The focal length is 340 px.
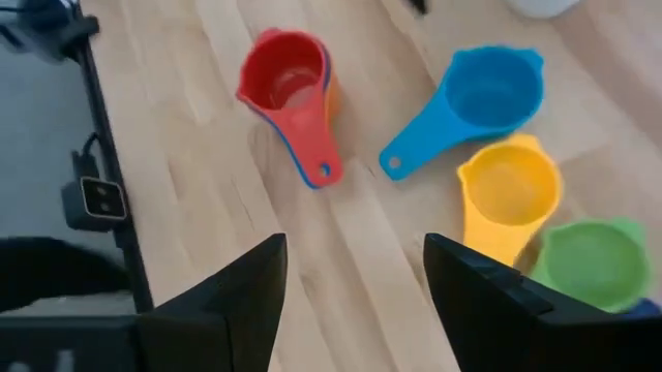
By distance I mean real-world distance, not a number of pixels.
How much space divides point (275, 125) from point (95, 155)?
24.5 centimetres

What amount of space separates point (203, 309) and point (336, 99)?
0.28m

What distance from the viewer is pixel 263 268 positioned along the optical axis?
7.7 cm

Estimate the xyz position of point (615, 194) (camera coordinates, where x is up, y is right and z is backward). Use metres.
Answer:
(-0.005, 0.224, -0.258)

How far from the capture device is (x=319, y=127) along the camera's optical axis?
0.876ft

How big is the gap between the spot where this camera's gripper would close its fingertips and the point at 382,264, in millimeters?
186

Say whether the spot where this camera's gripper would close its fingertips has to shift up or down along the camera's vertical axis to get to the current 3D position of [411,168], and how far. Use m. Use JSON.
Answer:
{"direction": "up", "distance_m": 0.034}

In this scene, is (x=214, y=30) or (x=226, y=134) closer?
(x=226, y=134)

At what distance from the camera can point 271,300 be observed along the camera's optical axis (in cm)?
8.4

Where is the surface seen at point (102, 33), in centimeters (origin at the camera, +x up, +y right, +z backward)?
(20.2, -29.5, -43.2)

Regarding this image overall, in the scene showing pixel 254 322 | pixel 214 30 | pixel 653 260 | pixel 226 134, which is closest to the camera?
pixel 254 322

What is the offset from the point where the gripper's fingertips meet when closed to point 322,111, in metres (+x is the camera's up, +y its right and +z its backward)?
(0.080, -0.016, -0.157)

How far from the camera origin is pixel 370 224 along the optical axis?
0.972 ft

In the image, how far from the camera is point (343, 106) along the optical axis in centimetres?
33.0

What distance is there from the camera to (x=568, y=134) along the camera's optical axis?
277 millimetres

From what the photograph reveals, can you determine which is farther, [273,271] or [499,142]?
[499,142]

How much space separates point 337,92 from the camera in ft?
1.06

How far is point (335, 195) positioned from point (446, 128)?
0.11 metres

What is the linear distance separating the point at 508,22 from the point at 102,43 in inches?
18.69

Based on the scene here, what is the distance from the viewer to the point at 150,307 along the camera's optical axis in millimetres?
326

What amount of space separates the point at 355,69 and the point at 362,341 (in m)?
0.25

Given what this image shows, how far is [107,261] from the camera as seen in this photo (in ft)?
1.18

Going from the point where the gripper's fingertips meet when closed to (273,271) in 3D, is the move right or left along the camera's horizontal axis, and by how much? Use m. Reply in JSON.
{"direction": "left", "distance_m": 0.024}

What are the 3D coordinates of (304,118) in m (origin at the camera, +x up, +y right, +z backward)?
(0.056, -0.019, -0.267)

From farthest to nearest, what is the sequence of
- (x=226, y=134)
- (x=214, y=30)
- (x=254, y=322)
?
(x=214, y=30) → (x=226, y=134) → (x=254, y=322)

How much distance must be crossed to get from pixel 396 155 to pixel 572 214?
0.477ft

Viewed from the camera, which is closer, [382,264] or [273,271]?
[273,271]
